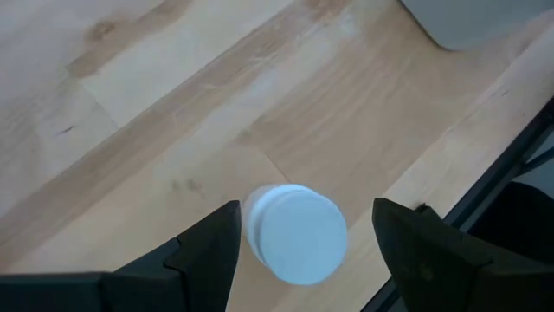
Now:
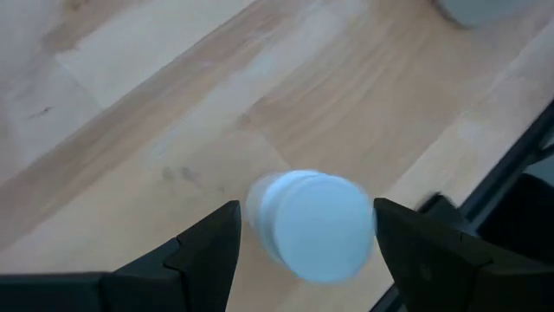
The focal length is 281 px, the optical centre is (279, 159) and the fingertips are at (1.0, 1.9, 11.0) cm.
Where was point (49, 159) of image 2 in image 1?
[72, 171]
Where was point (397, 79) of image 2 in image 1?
[388, 97]
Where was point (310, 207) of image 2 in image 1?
[295, 215]
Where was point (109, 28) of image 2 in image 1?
[126, 55]
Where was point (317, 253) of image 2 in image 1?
[300, 255]
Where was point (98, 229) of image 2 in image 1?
[111, 235]
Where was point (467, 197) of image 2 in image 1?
[452, 207]
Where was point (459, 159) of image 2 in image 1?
[444, 171]
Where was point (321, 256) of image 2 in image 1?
[304, 257]
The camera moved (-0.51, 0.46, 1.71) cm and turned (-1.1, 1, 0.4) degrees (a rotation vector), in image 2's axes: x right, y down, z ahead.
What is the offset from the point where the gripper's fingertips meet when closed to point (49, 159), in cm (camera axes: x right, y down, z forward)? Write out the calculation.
In image 1: (72, 171)
Lens distortion: small
Without the rotation = (72, 171) rotated by (1.1, -1, -0.4) degrees = (65, 167)
Parallax in x = 65 - 49 = 16 px
Pixels from centre = 65 - 279 = -214 px
Depth = (focal length * move right - pixels from centre * move ahead) / parallax = (281 * (-0.51) - (-214) * 1.71) / 16 = (-143.31 - (-365.94)) / 16 = 222.63 / 16 = 13.9 cm
Right of the camera = (x - centre x) * depth / focal length = (49 - 279) * 13.9 / 281 = -11.4 cm
Down from the camera = (y - centre y) * depth / focal length = (159 - 159) * 13.9 / 281 = 0.0 cm
Offset = (right, down, depth) - fingertips = (-11.4, 0.0, 13.9) - (1.0, 1.9, 11.0) = (-12.4, -1.9, 2.9) cm
Is that point where the fingertips would close? no
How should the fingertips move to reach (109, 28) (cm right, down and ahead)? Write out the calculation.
In image 1: (126, 55)
Lens distortion: small
Without the rotation = (126, 55) rotated by (1.1, -1, -0.4) degrees = (118, 49)
Parallax in y = 49 - 28 = 21 px
Pixels from centre = 49 - 159 = -110 px
Depth = (focal length * move down - pixels from centre * move ahead) / parallax = (281 * 0.46 - (-110) * 1.71) / 21 = (129.26 - (-188.1)) / 21 = 317.36 / 21 = 15.1 cm
Right of the camera = (x - centre x) * depth / focal length = (109 - 279) * 15.1 / 281 = -9.1 cm
Down from the camera = (y - centre y) * depth / focal length = (28 - 159) * 15.1 / 281 = -7.0 cm
Offset = (right, down, depth) - fingertips = (-9.1, -7.0, 15.1) - (1.0, 1.9, 11.0) = (-10.1, -8.9, 4.1) cm
Is that point where the fingertips would close? no
